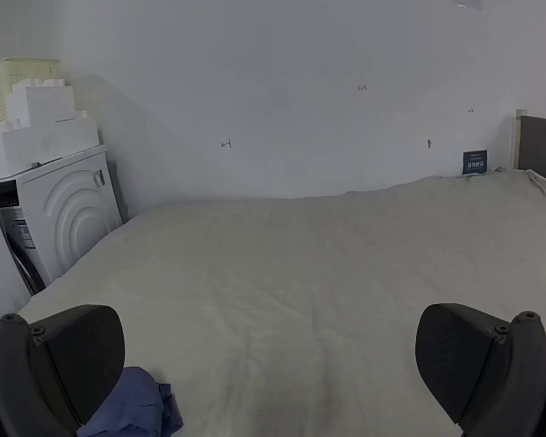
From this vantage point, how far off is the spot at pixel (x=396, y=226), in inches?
about 31.7 in
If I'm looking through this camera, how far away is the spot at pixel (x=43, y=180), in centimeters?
about 71.7 cm
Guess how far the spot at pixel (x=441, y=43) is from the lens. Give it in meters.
about 0.928 m
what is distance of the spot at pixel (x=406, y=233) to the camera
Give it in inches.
about 29.6 in
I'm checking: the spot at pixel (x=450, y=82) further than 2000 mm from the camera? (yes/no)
no
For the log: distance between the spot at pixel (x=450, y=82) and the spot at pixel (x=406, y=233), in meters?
about 0.879 m
